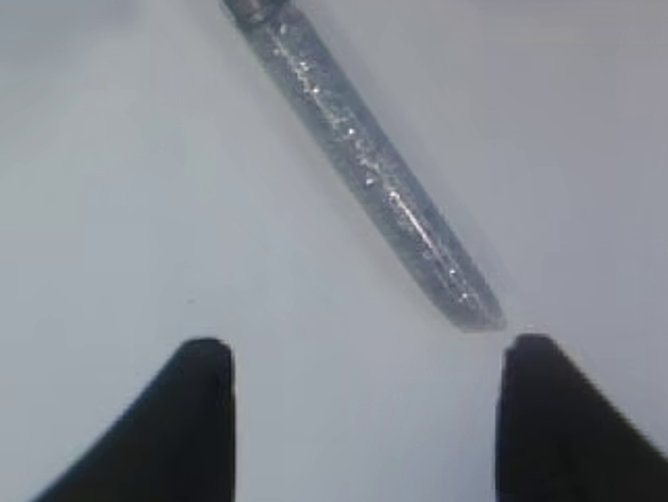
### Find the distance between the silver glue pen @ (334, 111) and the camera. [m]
0.234 m

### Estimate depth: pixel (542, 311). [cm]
27.3 cm

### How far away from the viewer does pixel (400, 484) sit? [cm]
28.0 cm

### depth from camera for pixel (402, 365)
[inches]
10.6 in

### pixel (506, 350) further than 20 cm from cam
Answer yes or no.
Yes

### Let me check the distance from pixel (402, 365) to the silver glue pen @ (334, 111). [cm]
7.3 cm

